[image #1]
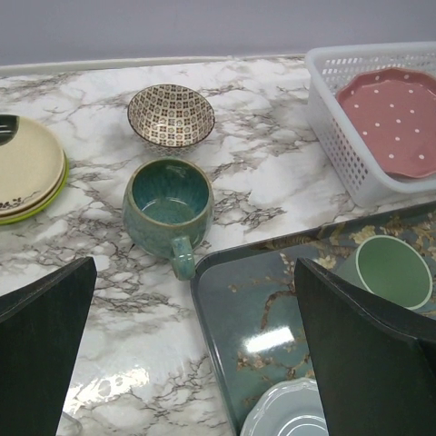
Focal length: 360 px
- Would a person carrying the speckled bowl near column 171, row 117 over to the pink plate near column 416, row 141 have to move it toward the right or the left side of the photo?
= right
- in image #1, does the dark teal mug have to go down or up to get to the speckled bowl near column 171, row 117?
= up
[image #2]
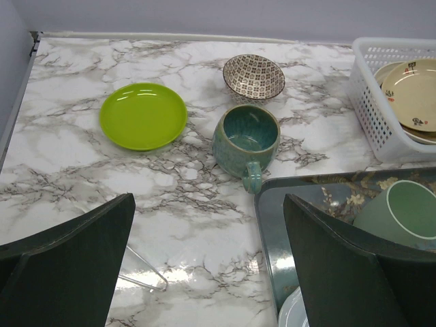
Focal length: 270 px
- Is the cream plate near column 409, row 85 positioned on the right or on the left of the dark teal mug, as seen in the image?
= right
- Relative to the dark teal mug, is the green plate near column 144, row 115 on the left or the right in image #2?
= left
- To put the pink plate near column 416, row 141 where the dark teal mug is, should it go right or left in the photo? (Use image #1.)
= left
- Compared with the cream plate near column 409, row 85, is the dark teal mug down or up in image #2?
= down
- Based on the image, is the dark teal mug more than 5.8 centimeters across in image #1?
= yes
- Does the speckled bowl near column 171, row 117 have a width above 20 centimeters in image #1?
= no
